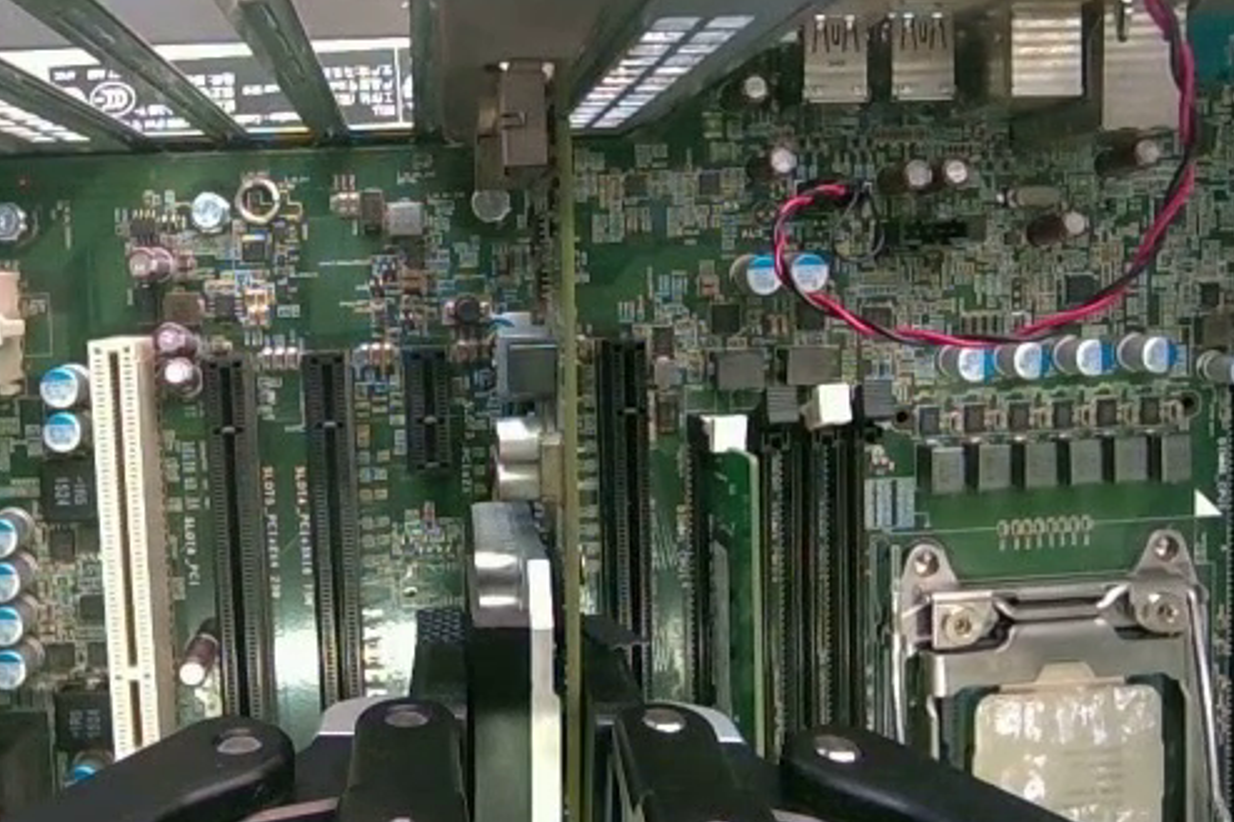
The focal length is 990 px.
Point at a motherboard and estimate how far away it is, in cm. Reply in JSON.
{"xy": [950, 548], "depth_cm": 21.6}
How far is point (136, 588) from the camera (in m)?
0.198
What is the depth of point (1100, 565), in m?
0.218
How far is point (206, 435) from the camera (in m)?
0.206
